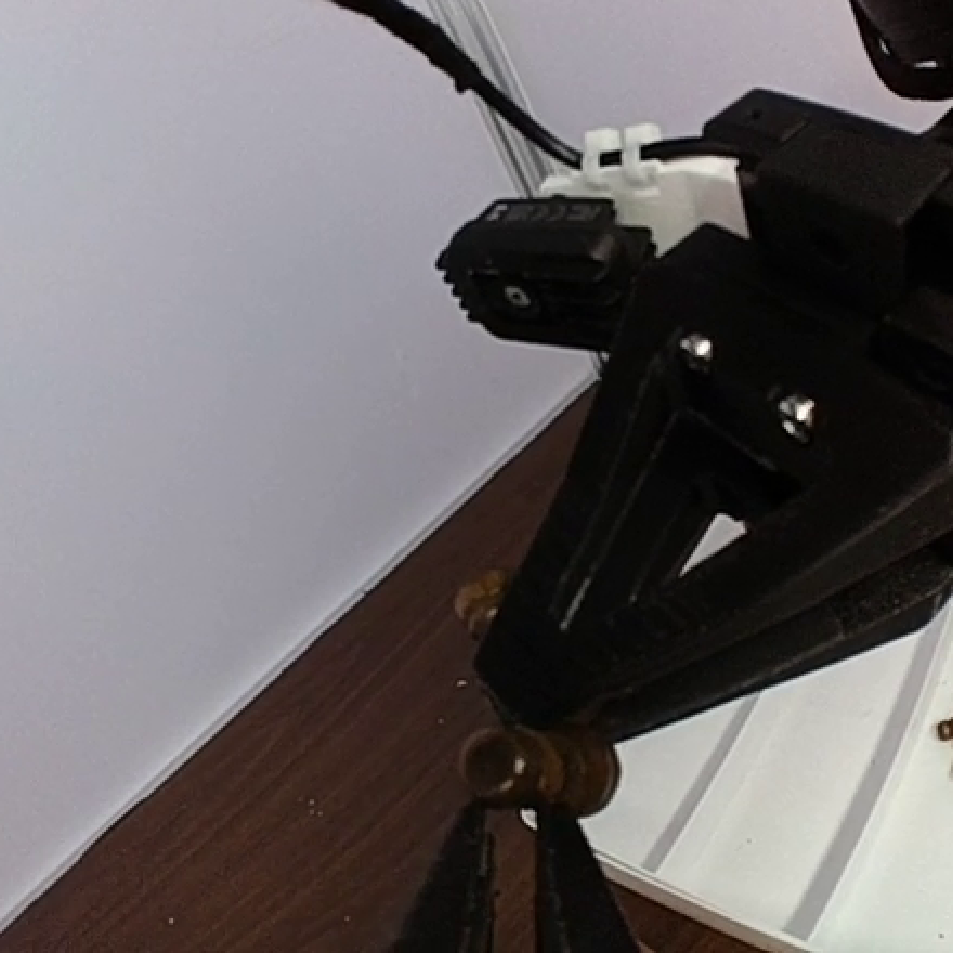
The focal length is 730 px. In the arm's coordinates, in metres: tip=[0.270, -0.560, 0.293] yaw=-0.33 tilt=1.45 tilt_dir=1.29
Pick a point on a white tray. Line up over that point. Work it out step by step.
White tray: at (800, 817)
Spot straight below the gripper: (516, 833)
Error right in the picture ≈ 0.047 m
Error up in the picture ≈ 0.123 m
Picture right, in the arm's axes = (cos(yaw), sin(yaw)) = (cos(-0.33), sin(-0.33)) = (0.946, -0.324)
Picture up, in the arm's axes = (-sin(yaw), cos(yaw)) = (0.324, 0.946)
Move = error right * picture right + error up * picture up = 0.047 * (0.946, -0.324) + 0.123 * (0.324, 0.946) = (0.084, 0.101) m
Target = tip + move = (0.270, -0.560) + (0.084, 0.101) = (0.354, -0.459) m
Distance to move = sqrt(0.084^2 + 0.101^2) = 0.131 m
Lined up before moving (within 0.02 m)? 0.131 >= 0.02, so no
